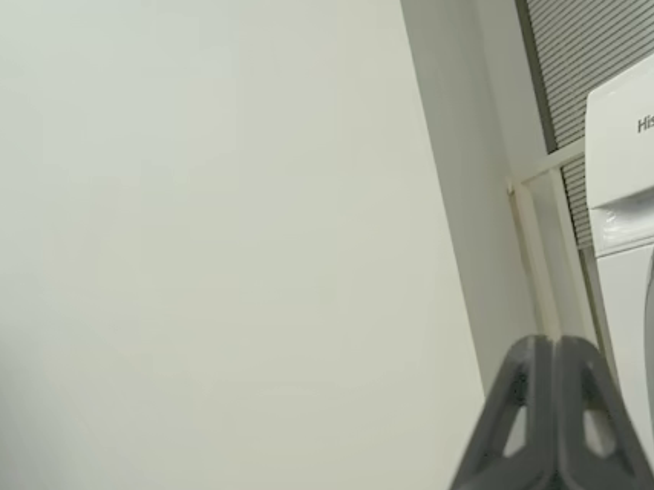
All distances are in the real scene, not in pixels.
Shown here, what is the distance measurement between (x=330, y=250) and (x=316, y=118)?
298mm

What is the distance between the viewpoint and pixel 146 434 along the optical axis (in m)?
2.060

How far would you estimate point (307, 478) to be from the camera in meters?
1.855

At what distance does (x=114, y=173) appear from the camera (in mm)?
1961

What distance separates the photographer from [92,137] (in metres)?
1.985

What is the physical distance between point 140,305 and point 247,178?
17.17 inches

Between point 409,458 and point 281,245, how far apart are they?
566 millimetres

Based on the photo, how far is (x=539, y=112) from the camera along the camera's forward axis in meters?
1.791

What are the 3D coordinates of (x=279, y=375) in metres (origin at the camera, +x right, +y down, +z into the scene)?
(-0.100, 0.308, 1.865)

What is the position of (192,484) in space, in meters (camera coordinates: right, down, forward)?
(-0.318, 0.596, 2.022)

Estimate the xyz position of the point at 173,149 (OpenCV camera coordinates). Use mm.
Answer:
(-337, -224, 1884)

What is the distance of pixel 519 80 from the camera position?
6.061 feet

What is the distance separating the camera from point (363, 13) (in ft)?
5.416

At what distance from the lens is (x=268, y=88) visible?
178.1 centimetres

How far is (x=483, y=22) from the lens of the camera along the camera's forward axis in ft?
6.107

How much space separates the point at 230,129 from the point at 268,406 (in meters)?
0.658
